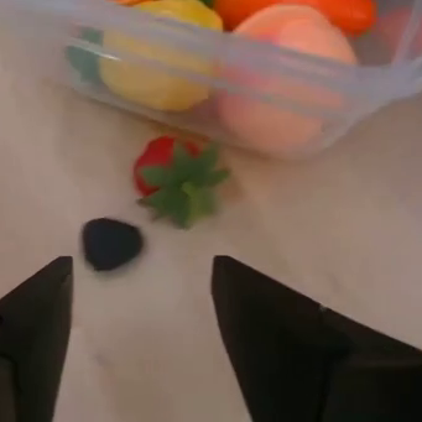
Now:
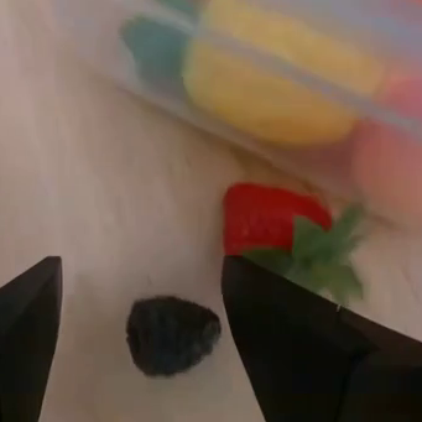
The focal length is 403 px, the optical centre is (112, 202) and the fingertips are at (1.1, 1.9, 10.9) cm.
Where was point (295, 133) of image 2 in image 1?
[174, 99]
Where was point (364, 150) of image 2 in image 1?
[223, 107]
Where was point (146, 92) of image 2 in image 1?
[88, 92]
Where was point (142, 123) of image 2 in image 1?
[91, 112]
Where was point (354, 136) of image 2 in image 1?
[214, 100]
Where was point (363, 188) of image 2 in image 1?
[232, 130]
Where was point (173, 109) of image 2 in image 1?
[108, 100]
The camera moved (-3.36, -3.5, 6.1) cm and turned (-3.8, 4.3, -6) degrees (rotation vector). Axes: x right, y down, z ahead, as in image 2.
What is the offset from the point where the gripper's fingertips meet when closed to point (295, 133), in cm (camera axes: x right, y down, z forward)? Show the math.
In image 1: (174, 99)
Lens distortion: small
Corrected for the turn = (174, 99) rotated by (3.8, -4.3, 6) degrees = (156, 77)
Disparity in x = 156 - 295 = -139 px
Pixels from centre = 156 - 112 = 44 px
Depth = (focal length * move right - pixels from centre * move ahead) / disparity = (403 * (-3.36) - 44 * 6.1) / (-139) = (-1354.08 - 268.4) / (-139) = -1622.48 / (-139) = 11.7 cm
Right of the camera = (x - centre x) * depth / focal length = (295 - 112) * 11.7 / 403 = 5.3 cm
Down from the camera = (y - centre y) * depth / focal length = (133 - 202) * 11.7 / 403 = -2.0 cm
From the fingertips = (right, down, depth) - fingertips = (5.3, -2.0, 11.7) - (1.1, 1.9, 10.9) = (4.2, -3.9, 0.8) cm
If I closed now, would that point be between the fingertips? no
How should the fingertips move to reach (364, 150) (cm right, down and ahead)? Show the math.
In image 1: (223, 107)
Lens distortion: small
Corrected for the turn = (223, 107) rotated by (3.8, -4.3, 6) degrees = (203, 91)
Disparity in x = 203 - 364 = -161 px
Pixels from centre = 203 - 112 = 91 px
Depth = (focal length * move right - pixels from centre * move ahead) / disparity = (403 * (-3.36) - 91 * 6.1) / (-161) = (-1354.08 - 555.1) / (-161) = -1909.18 / (-161) = 11.9 cm
Right of the camera = (x - centre x) * depth / focal length = (364 - 112) * 11.9 / 403 = 7.4 cm
Down from the camera = (y - centre y) * depth / focal length = (150 - 202) * 11.9 / 403 = -1.5 cm
From the fingertips = (right, down, depth) - fingertips = (7.4, -1.5, 11.9) - (1.1, 1.9, 10.9) = (6.3, -3.4, 1.0) cm
If I closed now, would that point be between the fingertips? no
